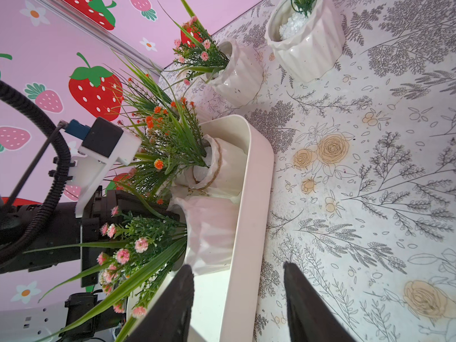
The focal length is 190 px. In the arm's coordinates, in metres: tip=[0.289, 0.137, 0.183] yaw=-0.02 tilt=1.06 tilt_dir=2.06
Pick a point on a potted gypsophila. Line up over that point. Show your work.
Potted gypsophila: pixel (304, 31)
Where the gripper would land: (340, 266)
Error right in the image: about 0.028 m, ignoring height (the point only appears left of the landing spot because of the viewpoint)
Error up in the image: about 0.246 m
Image right, in the arm's axes = (cos(yaw), sin(yaw)) = (cos(-0.02), sin(-0.02)) = (1.000, -0.020)
Image up, in the arm's axes = (-sin(yaw), cos(yaw)) = (0.020, 1.000)
Move = error right * image right + error up * image up = 0.028 * (1.000, -0.020) + 0.246 * (0.020, 1.000) = (0.033, 0.245) m
New position = tip + move = (0.289, 0.137) + (0.033, 0.245) = (0.322, 0.382) m
Length of the move = sqrt(0.033^2 + 0.245^2) = 0.247 m
Lined up before the move (within 0.02 m)? 0.247 >= 0.02, so no
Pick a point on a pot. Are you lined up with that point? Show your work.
Pot: pixel (237, 83)
Where the gripper would land: (340, 266)
Error right in the image: about -0.105 m
Error up in the image: about 0.276 m
Image right, in the arm's axes = (cos(yaw), sin(yaw)) = (cos(-0.02), sin(-0.02)) = (1.000, -0.020)
Image up, in the arm's axes = (-sin(yaw), cos(yaw)) = (0.020, 1.000)
Move = error right * image right + error up * image up = -0.105 * (1.000, -0.020) + 0.276 * (0.020, 1.000) = (-0.099, 0.278) m
New position = tip + move = (0.289, 0.137) + (-0.099, 0.278) = (0.190, 0.415) m
Length of the move = sqrt((-0.099)^2 + 0.278^2) = 0.295 m
Lined up (within 0.02 m)? 0.295 >= 0.02, so no
